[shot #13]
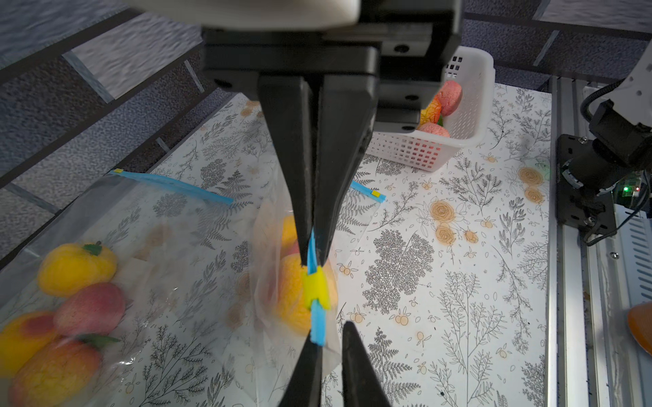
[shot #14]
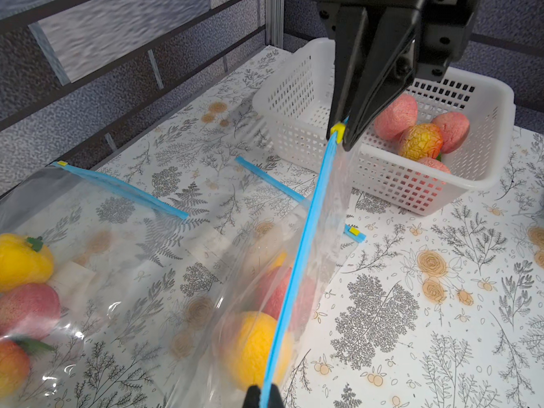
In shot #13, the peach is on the left.
